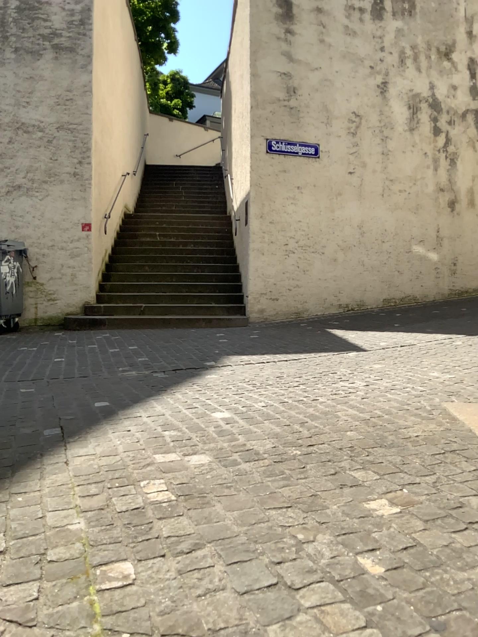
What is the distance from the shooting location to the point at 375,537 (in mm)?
1504

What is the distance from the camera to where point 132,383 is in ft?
12.5

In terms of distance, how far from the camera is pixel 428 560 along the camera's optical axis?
1396mm

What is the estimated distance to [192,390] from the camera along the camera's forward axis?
349 cm

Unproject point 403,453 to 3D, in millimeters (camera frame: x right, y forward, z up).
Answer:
(675, 2184, -563)

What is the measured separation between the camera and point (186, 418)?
273cm

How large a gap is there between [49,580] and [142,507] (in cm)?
42

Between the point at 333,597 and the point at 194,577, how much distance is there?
34 centimetres

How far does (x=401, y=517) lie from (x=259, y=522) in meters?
0.44

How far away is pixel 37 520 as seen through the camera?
1.60 metres

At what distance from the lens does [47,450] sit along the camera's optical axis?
7.20 feet

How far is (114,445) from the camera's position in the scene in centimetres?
227

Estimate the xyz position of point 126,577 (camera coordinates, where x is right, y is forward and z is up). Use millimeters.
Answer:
(-281, 1312, -647)

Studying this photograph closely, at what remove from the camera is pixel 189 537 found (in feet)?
4.93

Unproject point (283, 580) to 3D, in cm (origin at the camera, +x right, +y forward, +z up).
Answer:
(11, 130, -65)

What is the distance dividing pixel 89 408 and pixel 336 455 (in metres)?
1.51
